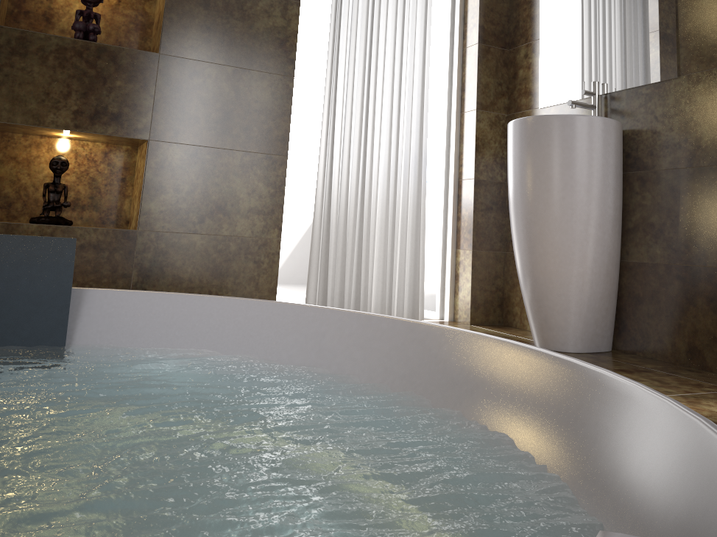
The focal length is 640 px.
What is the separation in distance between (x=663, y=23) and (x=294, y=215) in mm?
3519

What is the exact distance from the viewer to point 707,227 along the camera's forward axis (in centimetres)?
230

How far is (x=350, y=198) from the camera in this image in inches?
112

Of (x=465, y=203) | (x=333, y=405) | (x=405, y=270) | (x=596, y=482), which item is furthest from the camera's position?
(x=465, y=203)

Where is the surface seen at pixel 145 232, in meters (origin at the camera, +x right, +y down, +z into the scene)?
(-0.83, -0.14, 2.51)

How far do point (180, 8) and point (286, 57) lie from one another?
498 millimetres

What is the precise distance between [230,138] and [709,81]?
1.87m

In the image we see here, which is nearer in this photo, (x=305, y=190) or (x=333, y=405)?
(x=333, y=405)

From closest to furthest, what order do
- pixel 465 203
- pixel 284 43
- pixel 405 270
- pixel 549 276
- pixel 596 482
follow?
pixel 596 482 → pixel 549 276 → pixel 284 43 → pixel 405 270 → pixel 465 203

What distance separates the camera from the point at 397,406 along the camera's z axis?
121cm

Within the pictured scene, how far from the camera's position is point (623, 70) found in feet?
8.47

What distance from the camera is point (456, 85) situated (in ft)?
10.8

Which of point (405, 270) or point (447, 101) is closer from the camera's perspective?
point (405, 270)

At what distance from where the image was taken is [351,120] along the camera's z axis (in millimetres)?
2808

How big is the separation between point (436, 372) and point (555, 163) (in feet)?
4.58

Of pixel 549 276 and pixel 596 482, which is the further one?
pixel 549 276

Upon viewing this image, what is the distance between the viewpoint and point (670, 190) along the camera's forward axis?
2425 mm

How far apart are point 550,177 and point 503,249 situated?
2.96ft

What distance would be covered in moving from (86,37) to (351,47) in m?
1.13

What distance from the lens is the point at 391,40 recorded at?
2889mm

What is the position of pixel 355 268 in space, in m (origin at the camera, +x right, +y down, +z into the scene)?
(-0.01, 0.00, 2.87)

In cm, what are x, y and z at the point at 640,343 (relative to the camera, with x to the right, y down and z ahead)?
(109, 28, 259)

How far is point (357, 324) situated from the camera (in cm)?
151
